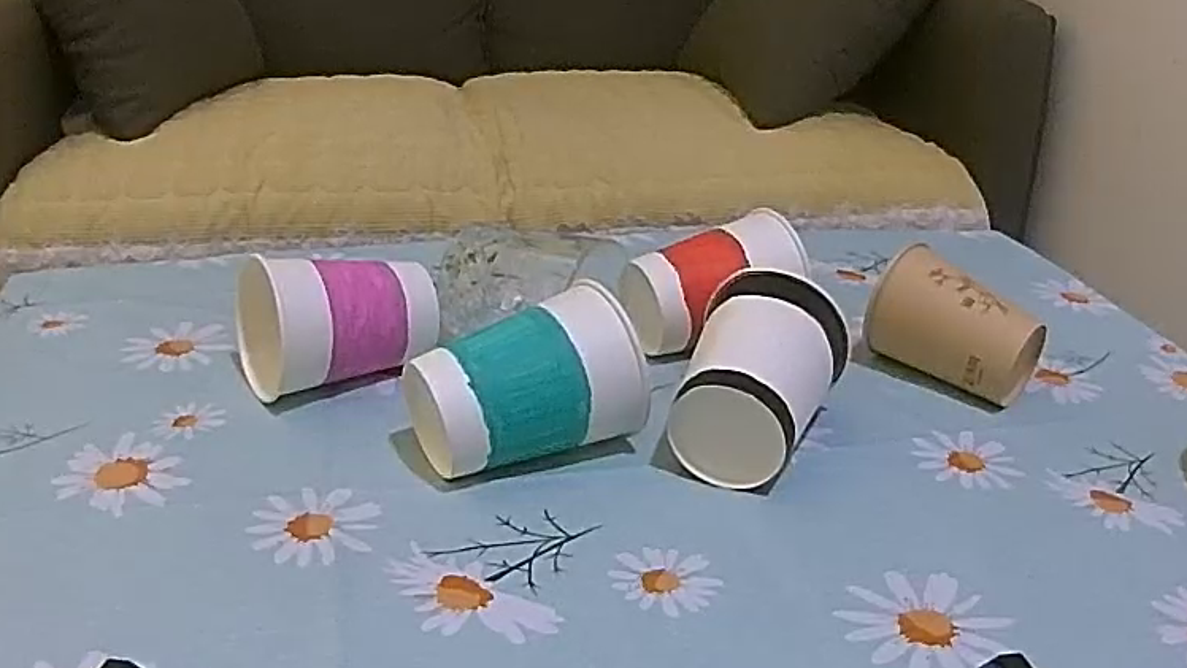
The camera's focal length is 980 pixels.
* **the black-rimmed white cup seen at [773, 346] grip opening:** 0.061 metres.
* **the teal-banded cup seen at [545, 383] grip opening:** 0.060 metres.
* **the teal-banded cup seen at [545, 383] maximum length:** 0.103 metres.
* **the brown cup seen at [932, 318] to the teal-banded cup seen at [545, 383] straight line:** 0.224 metres.
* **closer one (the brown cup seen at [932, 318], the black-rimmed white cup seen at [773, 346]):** The black-rimmed white cup.
